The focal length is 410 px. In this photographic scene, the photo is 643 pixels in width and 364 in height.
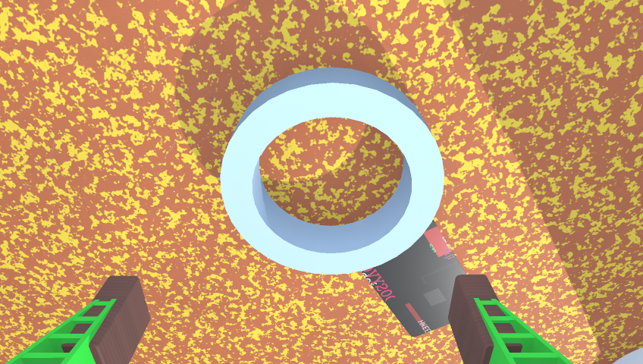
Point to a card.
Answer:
[418,282]

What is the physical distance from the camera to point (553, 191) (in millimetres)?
221

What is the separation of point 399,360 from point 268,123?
212mm

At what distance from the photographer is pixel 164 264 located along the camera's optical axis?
0.818 ft

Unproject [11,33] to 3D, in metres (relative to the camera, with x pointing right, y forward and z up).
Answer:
(-0.138, 0.181, 0.066)

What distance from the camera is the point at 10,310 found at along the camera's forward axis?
0.27 metres

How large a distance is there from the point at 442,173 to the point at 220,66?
114mm

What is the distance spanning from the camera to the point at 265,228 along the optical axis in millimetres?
205

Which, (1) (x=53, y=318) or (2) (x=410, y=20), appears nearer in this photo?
(2) (x=410, y=20)

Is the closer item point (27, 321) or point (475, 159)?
point (475, 159)

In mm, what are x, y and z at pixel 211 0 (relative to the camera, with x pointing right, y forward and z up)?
(-47, 173, 77)

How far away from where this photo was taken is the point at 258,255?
245 millimetres

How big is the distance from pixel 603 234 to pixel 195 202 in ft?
0.77

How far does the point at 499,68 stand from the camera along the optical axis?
7.38 inches

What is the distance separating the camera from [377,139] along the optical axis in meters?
0.21

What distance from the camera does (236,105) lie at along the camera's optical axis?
0.20 metres

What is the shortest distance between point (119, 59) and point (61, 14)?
0.03m

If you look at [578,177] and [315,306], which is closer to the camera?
[578,177]
